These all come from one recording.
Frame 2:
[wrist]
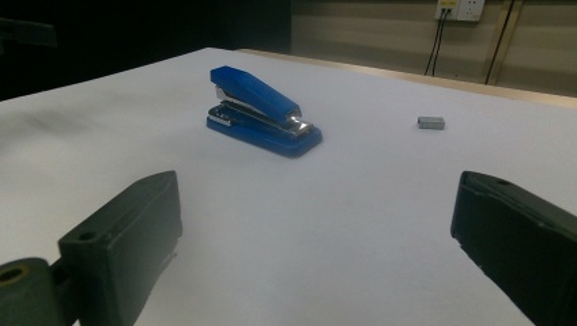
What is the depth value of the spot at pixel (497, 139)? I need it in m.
0.28

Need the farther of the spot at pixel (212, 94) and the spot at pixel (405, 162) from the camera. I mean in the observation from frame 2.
spot at pixel (212, 94)

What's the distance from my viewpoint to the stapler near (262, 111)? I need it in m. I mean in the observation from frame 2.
0.29

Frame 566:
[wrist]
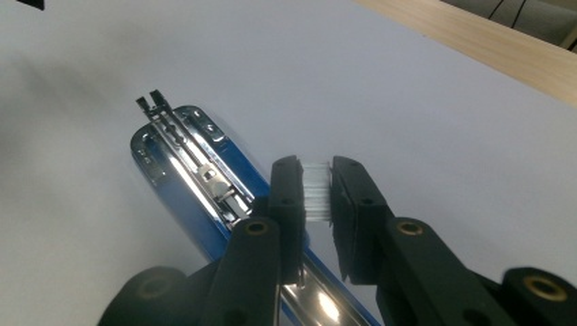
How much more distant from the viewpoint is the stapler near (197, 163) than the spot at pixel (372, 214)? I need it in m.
0.09

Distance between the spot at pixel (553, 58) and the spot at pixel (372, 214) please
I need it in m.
0.31

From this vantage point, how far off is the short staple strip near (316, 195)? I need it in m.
0.09

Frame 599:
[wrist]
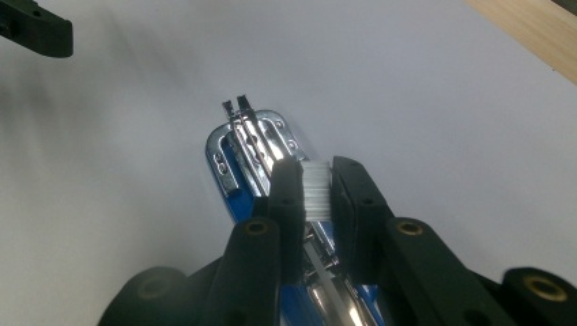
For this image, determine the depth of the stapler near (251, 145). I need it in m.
0.17

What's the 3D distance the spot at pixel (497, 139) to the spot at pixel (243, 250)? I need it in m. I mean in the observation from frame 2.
0.26

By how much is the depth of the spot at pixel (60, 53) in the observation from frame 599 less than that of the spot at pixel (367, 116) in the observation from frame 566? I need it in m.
0.07

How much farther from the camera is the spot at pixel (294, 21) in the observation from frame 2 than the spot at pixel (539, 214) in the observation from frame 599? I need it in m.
1.43

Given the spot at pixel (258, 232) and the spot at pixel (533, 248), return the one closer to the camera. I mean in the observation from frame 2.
spot at pixel (533, 248)

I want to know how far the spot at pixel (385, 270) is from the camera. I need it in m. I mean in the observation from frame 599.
0.07

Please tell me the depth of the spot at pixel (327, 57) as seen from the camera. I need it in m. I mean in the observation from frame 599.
0.24

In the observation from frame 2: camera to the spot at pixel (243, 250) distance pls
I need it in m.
0.19

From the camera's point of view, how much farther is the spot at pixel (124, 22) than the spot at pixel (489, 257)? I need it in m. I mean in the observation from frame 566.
0.15

